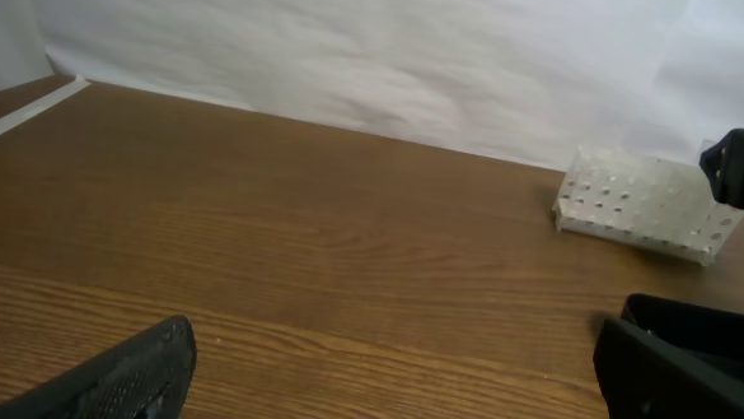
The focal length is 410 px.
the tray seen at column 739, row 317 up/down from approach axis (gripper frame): Down by 16.8 cm
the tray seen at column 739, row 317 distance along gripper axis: 20.0 cm
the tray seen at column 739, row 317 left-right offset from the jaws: Right by 27.3 cm
